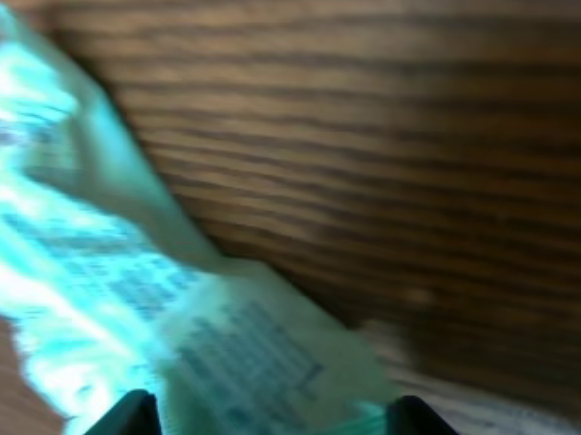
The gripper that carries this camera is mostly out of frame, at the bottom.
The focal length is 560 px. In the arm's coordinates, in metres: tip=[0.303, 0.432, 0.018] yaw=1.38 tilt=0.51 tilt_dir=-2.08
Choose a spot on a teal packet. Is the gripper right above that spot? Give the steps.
Teal packet: at (53, 235)
Where the gripper would land: (285, 422)
Offset right in the picture ≈ -0.052 m
Offset up in the picture ≈ 0.027 m
Picture right, in the arm's axes = (cos(yaw), sin(yaw)) = (cos(1.38), sin(1.38)) = (0.190, 0.982)
Picture up, in the arm's axes = (-sin(yaw), cos(yaw)) = (-0.982, 0.190)
Move = offset right × picture right + offset up × picture up = -0.052 × (0.190, 0.982) + 0.027 × (-0.982, 0.190) = (-0.036, -0.046) m
New position = tip + move = (0.303, 0.432) + (-0.036, -0.046) = (0.267, 0.386) m
Distance to move = √((-0.036)² + (-0.046)²) = 0.058 m
Lined up (within 0.02 m)? 0.058 ≥ 0.02, so no
